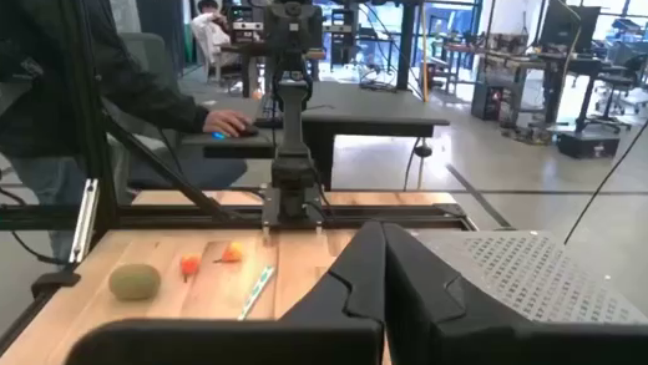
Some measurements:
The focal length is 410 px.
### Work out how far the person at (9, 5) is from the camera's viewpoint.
84.8 centimetres.

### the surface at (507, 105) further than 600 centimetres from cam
No.

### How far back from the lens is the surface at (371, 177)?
335.8 centimetres.

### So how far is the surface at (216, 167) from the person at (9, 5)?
62.9 centimetres.

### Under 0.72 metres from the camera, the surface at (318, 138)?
No.

